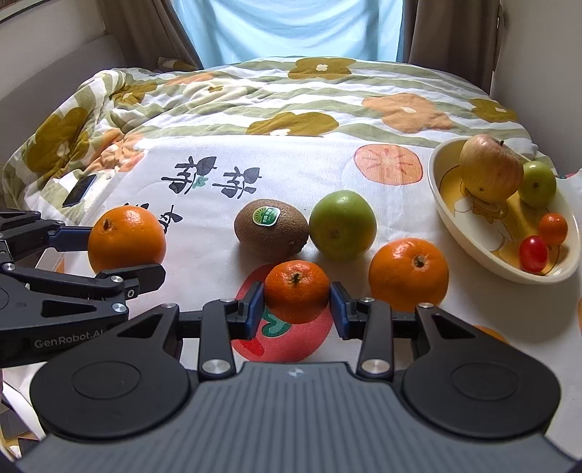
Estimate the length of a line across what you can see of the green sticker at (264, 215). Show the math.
Physical size ≈ 2.1 cm
Opposite edges: (252, 214), (278, 217)
Apparent size = √((278 − 252)² + (217 − 214)²) = 26 px
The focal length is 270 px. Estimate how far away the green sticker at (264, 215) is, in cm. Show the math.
Depth = focal length × physical size / apparent size = 270 × 2.1 / 26 = 21.8 cm
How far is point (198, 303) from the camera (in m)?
0.20
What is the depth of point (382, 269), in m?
0.17
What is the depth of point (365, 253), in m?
0.22
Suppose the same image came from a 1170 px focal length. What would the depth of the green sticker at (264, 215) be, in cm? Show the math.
Depth = focal length × physical size / apparent size = 1170 × 2.1 / 26 = 94.5 cm
